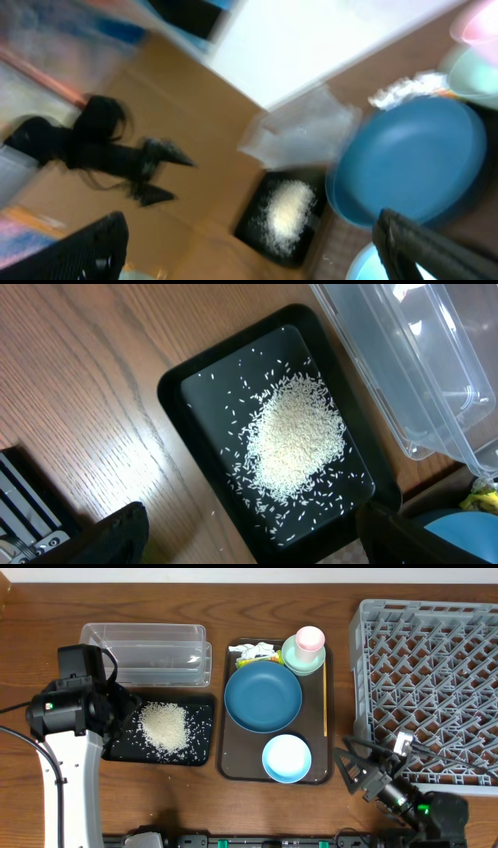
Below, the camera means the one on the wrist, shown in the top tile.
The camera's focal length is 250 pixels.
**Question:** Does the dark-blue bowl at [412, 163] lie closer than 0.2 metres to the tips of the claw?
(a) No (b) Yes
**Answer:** (a)

